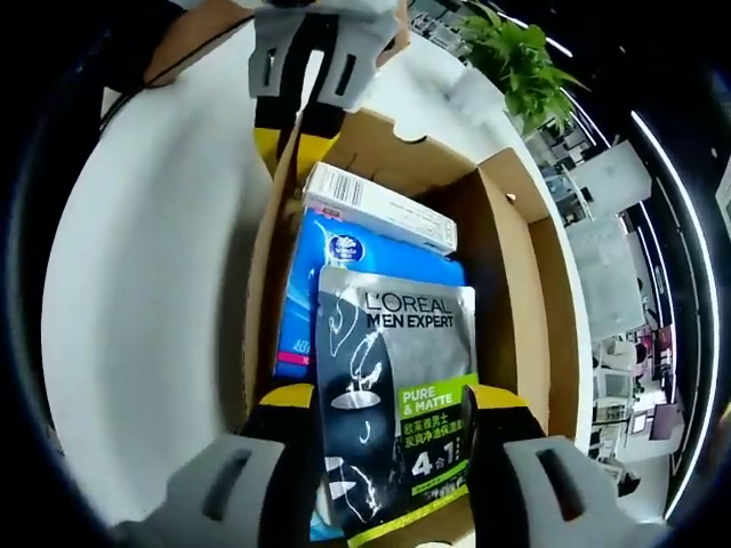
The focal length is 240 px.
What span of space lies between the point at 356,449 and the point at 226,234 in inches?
7.22

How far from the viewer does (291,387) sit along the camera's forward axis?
0.314ft

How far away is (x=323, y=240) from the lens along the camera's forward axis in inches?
5.10

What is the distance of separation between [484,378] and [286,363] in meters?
0.137

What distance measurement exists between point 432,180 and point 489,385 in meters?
0.180

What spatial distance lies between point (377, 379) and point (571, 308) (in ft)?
0.836

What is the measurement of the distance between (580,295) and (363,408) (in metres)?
0.849

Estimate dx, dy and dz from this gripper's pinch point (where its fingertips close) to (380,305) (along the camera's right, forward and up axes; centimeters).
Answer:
(-1.2, 0.7, 4.0)

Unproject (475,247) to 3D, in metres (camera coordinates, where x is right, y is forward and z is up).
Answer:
(0.076, 0.186, 0.026)

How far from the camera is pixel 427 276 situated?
16.1 cm

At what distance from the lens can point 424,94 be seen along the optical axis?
1.386 ft

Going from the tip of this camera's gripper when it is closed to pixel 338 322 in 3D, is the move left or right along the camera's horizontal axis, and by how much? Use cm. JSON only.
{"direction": "left", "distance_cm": 3.3}

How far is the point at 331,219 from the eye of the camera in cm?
13.7

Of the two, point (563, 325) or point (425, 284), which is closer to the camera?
point (425, 284)

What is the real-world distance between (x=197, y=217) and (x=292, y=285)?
0.437 feet

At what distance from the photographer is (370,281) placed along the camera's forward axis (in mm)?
136

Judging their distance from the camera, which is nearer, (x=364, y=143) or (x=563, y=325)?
(x=364, y=143)

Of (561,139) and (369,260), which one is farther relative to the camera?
(561,139)

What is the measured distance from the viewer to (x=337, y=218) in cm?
14.0

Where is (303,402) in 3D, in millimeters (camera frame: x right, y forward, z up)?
(-32, 85, -50)

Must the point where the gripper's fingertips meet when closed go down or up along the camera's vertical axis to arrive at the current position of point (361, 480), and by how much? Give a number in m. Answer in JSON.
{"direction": "down", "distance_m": 0.050}

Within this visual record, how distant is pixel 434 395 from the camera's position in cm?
13.5

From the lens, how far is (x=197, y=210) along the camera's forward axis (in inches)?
6.20

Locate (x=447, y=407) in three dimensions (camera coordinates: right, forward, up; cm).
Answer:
(4.2, 13.6, -8.3)

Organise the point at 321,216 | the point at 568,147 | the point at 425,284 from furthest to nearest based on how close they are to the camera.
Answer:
the point at 568,147
the point at 425,284
the point at 321,216

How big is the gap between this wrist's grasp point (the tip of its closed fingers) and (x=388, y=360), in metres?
0.013

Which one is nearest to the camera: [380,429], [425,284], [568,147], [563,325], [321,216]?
[380,429]
